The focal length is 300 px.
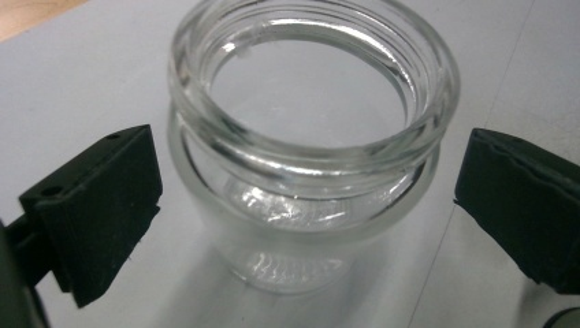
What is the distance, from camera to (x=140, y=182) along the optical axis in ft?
0.249

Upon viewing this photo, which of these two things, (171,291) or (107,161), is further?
(171,291)

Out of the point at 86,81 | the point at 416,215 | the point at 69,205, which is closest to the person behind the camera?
the point at 69,205

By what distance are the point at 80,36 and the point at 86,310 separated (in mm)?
190

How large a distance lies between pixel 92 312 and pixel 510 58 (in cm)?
31.8

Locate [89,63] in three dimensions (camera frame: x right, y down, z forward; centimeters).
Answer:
(-13.5, -6.8, 19.8)

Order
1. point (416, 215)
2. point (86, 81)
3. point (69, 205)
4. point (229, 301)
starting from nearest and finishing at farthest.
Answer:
point (69, 205)
point (229, 301)
point (416, 215)
point (86, 81)

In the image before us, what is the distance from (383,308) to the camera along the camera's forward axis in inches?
5.14

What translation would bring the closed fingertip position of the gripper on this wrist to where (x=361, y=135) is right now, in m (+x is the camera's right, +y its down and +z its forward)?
(0.039, -0.012, 0.072)

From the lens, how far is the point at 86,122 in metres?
0.173

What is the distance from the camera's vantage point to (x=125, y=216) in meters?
0.070

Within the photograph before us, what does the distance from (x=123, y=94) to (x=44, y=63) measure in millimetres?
63

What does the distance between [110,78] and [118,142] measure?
15.1cm

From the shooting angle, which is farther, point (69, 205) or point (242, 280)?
point (242, 280)

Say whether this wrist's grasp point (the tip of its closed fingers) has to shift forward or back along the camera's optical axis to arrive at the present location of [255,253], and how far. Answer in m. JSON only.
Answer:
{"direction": "forward", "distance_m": 0.031}

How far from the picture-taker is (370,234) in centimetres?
14.8

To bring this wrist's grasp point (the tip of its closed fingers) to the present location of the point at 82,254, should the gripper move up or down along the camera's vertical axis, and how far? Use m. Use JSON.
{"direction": "down", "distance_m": 0.023}

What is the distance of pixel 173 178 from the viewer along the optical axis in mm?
156

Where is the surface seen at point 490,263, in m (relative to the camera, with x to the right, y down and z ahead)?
(0.098, 0.049, 0.145)

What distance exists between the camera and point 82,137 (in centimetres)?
16.7

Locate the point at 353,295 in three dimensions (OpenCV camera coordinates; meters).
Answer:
(0.028, 0.059, 0.132)

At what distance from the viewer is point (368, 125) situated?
0.185 m

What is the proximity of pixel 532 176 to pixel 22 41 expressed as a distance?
290mm

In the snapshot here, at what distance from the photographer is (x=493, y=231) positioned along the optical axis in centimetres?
7.3

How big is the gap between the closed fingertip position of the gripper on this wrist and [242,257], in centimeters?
6.3

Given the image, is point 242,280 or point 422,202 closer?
point 242,280

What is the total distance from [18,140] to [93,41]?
89mm
